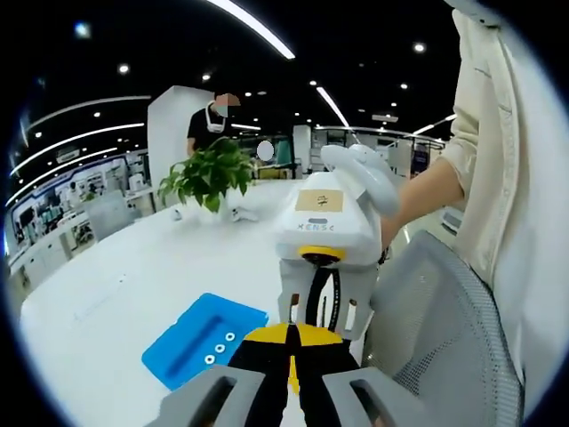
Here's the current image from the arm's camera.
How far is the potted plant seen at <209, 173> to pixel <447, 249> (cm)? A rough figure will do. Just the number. 65
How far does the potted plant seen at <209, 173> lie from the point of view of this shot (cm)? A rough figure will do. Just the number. 55
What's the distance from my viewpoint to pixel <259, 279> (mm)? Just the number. 392
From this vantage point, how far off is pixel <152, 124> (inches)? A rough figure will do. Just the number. 87
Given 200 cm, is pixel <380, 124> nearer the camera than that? No.
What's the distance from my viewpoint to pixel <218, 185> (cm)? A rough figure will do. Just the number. 61
